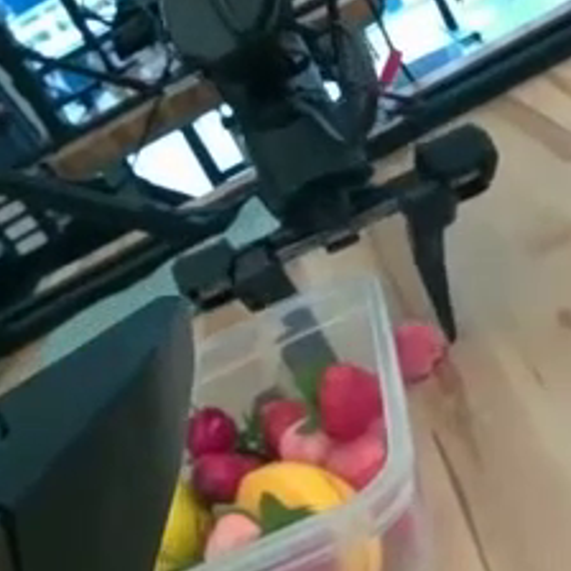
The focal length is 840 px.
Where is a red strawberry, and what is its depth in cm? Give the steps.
Position in the image: (350, 386)
Edge pixels: (349, 365), (349, 439)
Size in the image = 439 - 365 = 74 px
Physical size ≈ 3.1 cm
Distance = focal length · physical size / size in the image = 840 · 3.1 / 74 = 35.2 cm
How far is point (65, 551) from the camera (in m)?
0.07
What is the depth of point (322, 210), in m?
0.45
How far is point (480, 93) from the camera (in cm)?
76.8
